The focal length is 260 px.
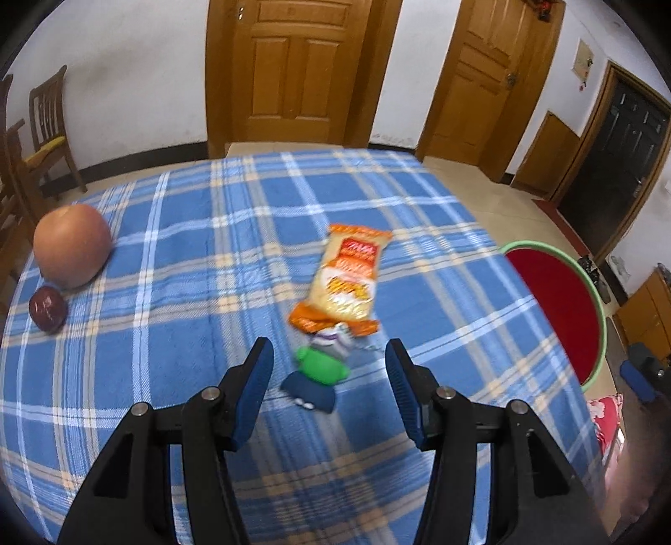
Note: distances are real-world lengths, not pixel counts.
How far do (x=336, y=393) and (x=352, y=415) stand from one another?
1.7 centimetres

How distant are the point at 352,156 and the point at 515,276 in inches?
9.61

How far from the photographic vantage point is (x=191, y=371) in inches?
4.97

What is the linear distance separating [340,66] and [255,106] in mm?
593

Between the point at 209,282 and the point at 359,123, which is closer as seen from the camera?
the point at 209,282

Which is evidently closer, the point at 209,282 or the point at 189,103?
the point at 209,282

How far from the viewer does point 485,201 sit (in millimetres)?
1559

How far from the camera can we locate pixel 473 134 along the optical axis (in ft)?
5.620

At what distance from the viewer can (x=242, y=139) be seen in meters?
1.484

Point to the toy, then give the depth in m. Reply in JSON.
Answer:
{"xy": [321, 369], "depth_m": 0.123}

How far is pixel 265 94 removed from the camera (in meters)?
1.275

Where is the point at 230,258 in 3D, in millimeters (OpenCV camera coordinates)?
(-75, -14, 181)

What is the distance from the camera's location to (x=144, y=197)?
0.215m

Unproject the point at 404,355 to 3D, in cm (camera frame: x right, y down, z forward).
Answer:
(3.0, 3.3, 10.2)

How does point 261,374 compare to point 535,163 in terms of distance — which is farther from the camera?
point 535,163

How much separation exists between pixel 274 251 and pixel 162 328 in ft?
0.322

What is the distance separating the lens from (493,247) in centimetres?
23.9

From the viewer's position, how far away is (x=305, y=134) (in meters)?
1.552
